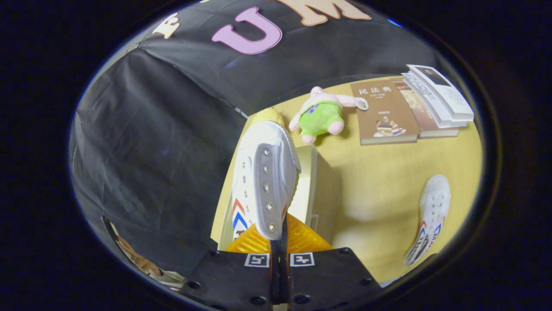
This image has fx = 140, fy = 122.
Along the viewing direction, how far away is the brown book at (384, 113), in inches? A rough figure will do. 11
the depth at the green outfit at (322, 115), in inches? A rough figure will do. 13
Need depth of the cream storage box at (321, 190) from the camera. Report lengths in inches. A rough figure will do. 8
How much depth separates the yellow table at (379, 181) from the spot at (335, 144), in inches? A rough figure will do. 5
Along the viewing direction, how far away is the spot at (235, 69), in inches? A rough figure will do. 23
